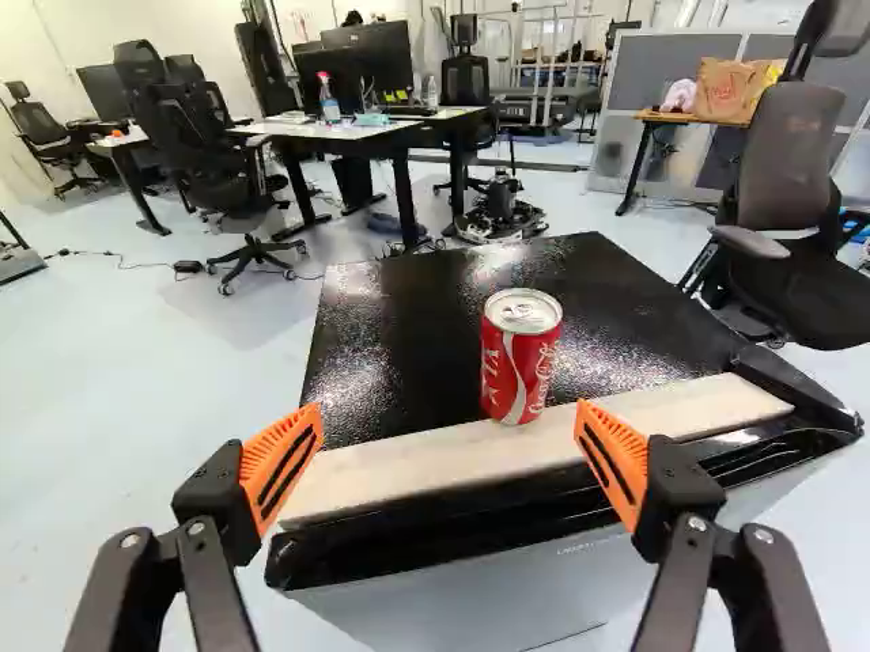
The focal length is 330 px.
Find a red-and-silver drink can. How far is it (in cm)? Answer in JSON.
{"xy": [521, 360], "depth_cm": 22.7}
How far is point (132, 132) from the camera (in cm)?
224.8
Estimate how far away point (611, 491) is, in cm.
14.3
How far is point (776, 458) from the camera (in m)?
0.260
